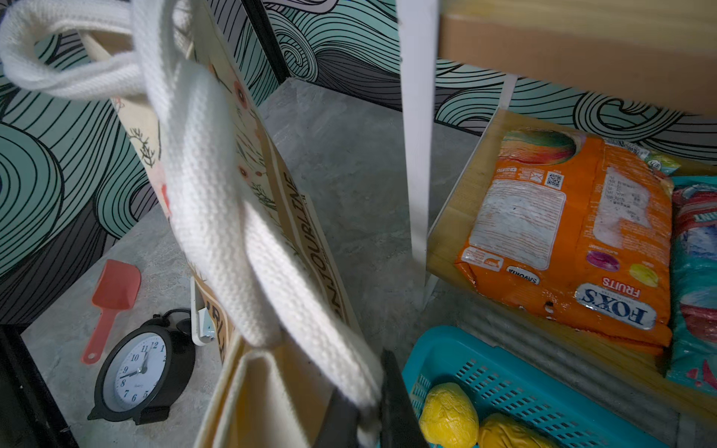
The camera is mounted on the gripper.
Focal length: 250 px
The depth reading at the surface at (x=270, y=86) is 70.1 cm.
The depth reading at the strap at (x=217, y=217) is 6.7 cm.
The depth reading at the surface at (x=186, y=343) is 36.7 cm.
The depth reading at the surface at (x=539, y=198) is 19.6 cm.
